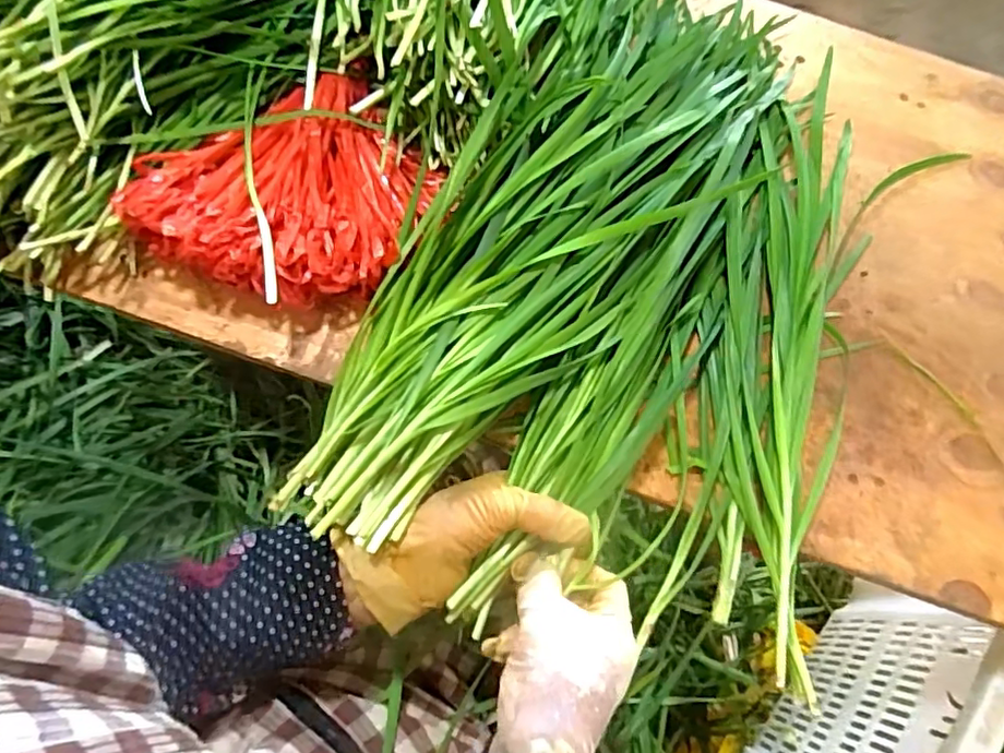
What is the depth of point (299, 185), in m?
0.393
